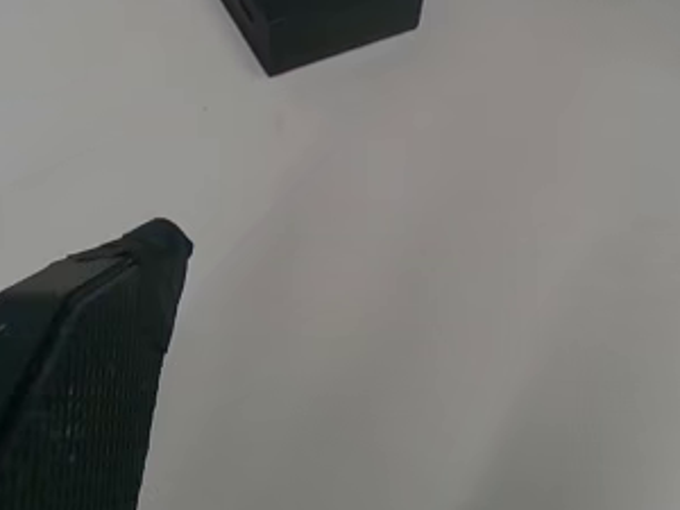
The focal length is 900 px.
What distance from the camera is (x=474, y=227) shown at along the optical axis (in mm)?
200

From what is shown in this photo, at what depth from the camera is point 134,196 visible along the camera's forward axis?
0.660 ft

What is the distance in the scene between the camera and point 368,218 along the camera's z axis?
7.84 inches

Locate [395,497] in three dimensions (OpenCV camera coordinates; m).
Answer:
(0.011, 0.045, 0.171)

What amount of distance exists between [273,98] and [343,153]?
0.077 ft

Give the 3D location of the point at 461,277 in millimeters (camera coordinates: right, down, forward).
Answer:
(26, 5, 194)

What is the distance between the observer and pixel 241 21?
0.225 metres

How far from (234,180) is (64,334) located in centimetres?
13.0

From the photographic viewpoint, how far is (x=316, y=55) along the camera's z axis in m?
0.223

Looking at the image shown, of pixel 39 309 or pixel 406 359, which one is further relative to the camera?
pixel 406 359

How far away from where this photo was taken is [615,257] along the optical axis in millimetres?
199

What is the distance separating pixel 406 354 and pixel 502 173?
5.1cm

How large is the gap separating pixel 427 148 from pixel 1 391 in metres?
0.152

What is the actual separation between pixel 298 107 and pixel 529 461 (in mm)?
97

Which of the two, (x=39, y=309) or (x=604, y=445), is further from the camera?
(x=604, y=445)

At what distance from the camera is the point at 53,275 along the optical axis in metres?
0.085

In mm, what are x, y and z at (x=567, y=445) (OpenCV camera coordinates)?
(45, 38, 179)

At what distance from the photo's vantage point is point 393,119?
21.3cm

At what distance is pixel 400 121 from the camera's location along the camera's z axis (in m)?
0.213

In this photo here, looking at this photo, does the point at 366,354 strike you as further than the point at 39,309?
Yes

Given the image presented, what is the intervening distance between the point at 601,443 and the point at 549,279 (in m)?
0.037
